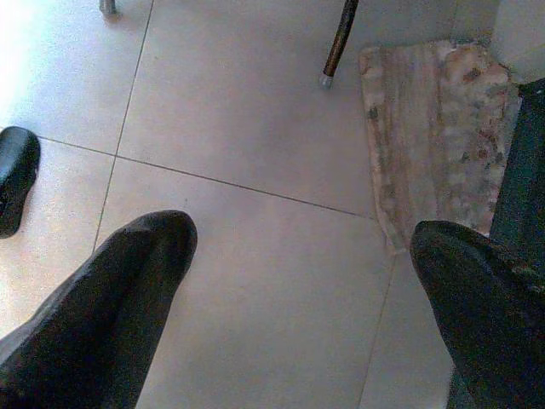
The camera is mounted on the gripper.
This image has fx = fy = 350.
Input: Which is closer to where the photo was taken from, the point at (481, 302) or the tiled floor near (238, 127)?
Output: Closer: the point at (481, 302)
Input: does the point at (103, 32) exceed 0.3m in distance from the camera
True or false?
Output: True
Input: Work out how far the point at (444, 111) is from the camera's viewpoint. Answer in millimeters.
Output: Roughly 691mm from the viewpoint.
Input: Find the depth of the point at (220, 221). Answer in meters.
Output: Looks like 0.652m.
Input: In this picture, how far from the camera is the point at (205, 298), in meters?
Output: The point at (205, 298) sits about 0.657m away.
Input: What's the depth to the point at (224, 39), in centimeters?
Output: I'd estimate 62.5cm.
